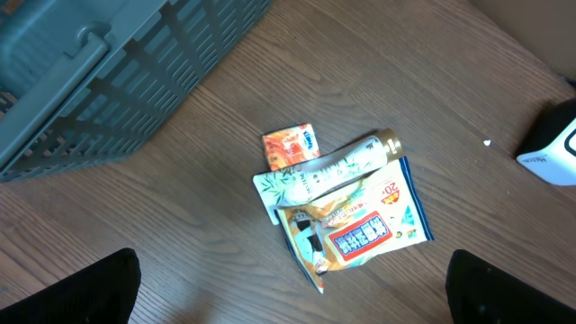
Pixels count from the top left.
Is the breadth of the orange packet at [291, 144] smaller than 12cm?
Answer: Yes
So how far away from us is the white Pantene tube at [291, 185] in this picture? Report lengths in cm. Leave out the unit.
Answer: 41.1
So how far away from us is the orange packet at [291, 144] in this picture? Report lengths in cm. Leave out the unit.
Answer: 41.6
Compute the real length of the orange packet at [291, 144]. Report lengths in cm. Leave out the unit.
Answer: 7.3
